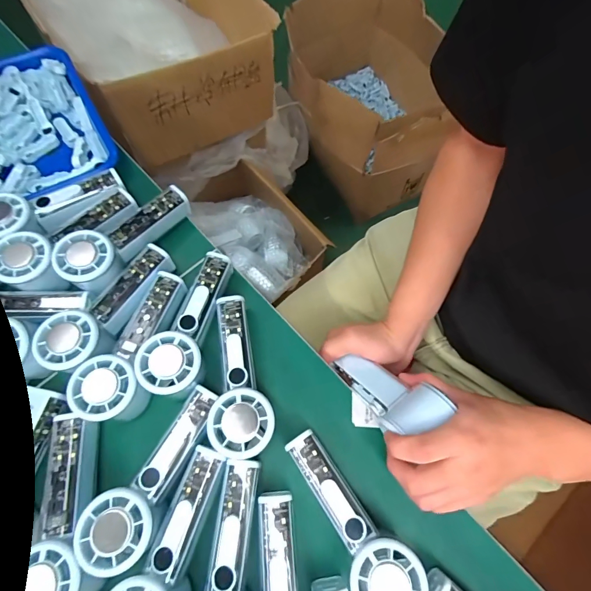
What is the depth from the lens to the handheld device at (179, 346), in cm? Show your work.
Edges: (230, 262), (141, 386)
True size across the line of sight ≈ 15.3 cm
Size in the image = sqrt((230 - 141)^2 + (386 - 262)^2) = 153 px
Focal length ≈ 350 px
Depth = focal length * true size / size in the image = 350 * 15.3 / 153 = 35.0 cm
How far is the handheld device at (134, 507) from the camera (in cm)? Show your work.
Edges: (217, 397), (78, 564)
True size across the line of sight ≈ 18.7 cm
Size in the image = sqrt((217 - 78)^2 + (564 - 397)^2) = 217 px
Depth = focal length * true size / size in the image = 350 * 18.7 / 217 = 30.2 cm
